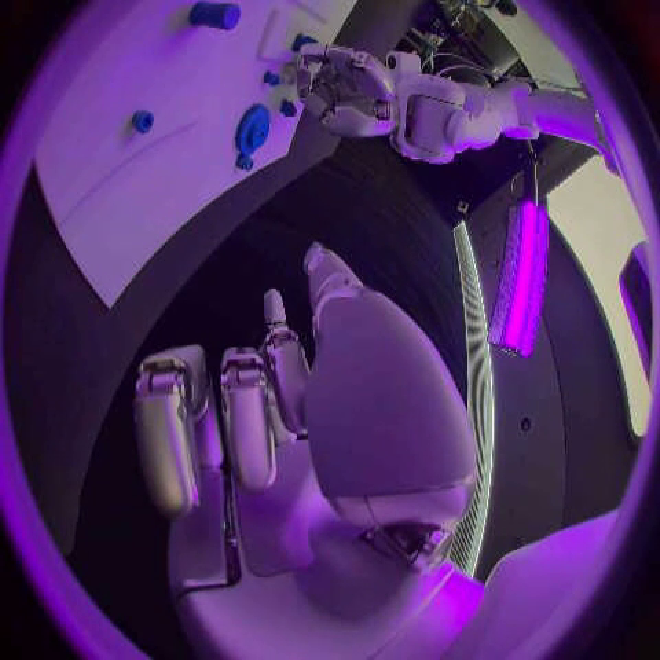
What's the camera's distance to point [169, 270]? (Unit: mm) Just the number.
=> 214
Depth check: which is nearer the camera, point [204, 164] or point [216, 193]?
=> point [204, 164]
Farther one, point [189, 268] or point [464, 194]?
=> point [464, 194]
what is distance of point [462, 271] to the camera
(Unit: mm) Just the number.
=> 1757
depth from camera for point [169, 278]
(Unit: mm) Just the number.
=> 223
